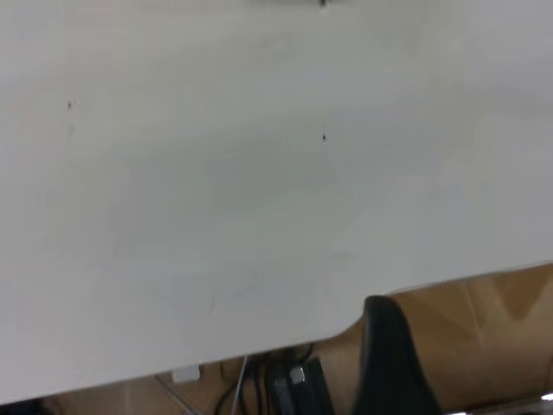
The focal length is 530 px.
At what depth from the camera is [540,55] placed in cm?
45.2

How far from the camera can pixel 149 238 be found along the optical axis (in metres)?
0.42

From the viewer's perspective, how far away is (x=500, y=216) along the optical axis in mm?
420

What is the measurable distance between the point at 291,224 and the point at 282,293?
0.06 meters

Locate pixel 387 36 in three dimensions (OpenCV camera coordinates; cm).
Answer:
(9.0, -15.2, 45.8)

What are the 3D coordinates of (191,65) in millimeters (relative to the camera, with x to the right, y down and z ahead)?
(-78, -127, 454)

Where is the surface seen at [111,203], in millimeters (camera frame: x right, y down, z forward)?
(-137, -8, 426)

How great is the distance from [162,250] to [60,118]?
143 millimetres

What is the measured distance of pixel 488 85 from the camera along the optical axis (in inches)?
17.58

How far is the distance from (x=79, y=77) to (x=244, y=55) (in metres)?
0.14

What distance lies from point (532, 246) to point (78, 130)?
0.38 m

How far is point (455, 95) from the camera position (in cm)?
44.5

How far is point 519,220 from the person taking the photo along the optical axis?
1.374 feet

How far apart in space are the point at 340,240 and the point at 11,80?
307mm

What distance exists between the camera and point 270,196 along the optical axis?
0.43 meters

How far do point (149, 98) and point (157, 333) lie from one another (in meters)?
0.19

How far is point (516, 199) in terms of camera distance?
1.388 feet

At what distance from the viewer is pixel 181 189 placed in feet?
1.41
